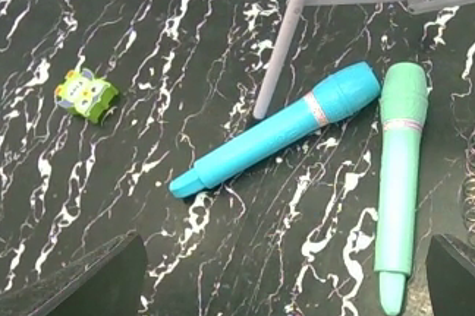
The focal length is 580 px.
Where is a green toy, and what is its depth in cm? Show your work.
Position in the image: (87, 95)
Edge pixels: (72, 113), (95, 77)
Size in the image = sqrt((95 - 72)**2 + (113 - 77)**2) = 43 px
True size ~ 5.0 cm
Distance from the camera = focal length * true size / size in the image = 580 * 5.0 / 43 = 67.4 cm
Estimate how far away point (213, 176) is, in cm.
57.7
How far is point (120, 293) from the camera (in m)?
0.13
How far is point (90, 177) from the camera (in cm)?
65.1
